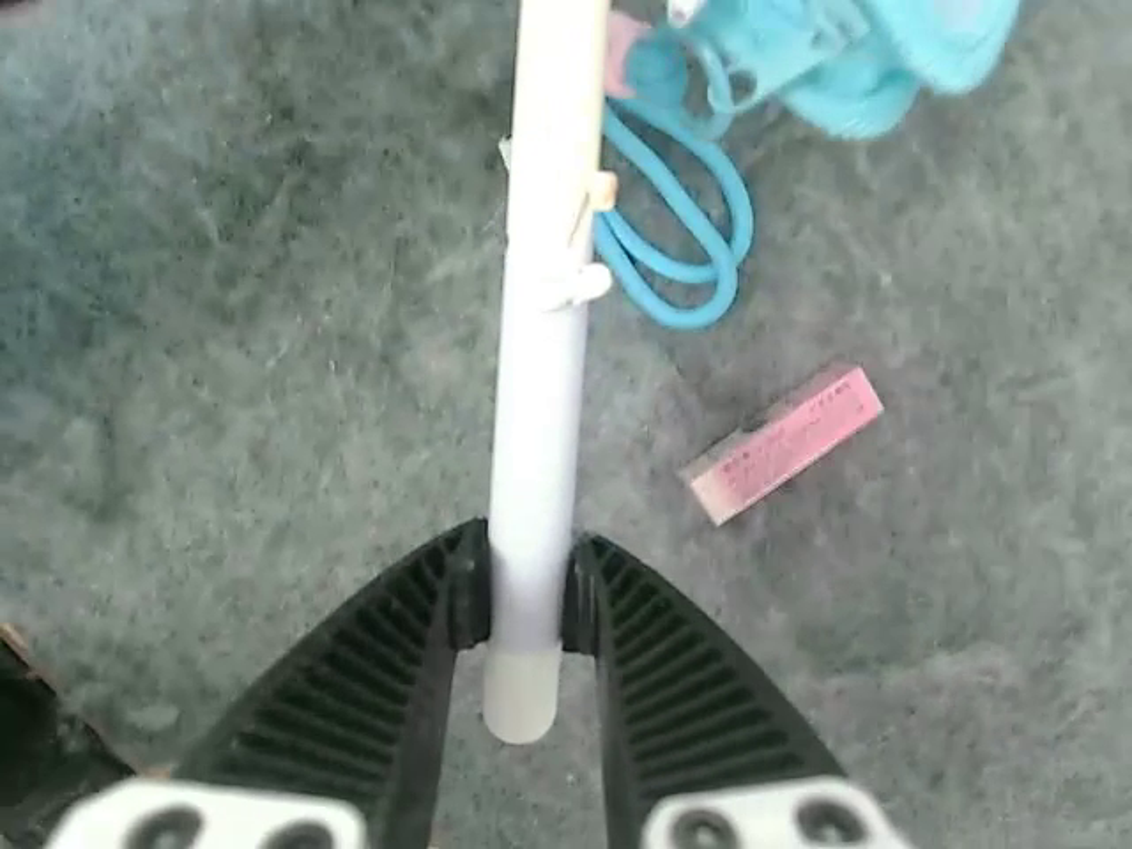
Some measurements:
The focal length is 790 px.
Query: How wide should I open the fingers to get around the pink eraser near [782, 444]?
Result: 1.9cm.
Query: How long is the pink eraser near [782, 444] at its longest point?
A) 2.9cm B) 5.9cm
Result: B
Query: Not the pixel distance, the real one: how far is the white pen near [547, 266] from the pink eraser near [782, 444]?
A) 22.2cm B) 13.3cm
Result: B
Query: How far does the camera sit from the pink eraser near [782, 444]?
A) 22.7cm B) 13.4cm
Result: A
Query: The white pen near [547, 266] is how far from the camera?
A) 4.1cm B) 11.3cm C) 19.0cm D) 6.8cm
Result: B
